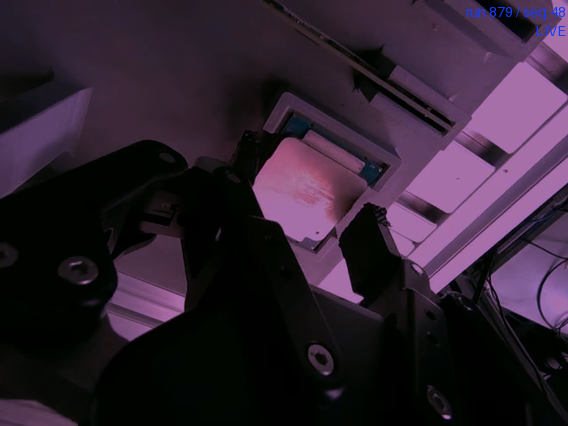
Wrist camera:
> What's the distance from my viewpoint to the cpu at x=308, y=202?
154 mm
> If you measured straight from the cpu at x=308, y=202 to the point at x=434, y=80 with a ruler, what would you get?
71 mm
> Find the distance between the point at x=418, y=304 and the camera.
94 mm
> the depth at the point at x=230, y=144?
156 mm
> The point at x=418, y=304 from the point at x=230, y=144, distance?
102 mm
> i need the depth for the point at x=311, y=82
140 mm
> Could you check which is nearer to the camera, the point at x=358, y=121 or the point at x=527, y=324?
the point at x=358, y=121
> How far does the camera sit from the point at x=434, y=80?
139 mm
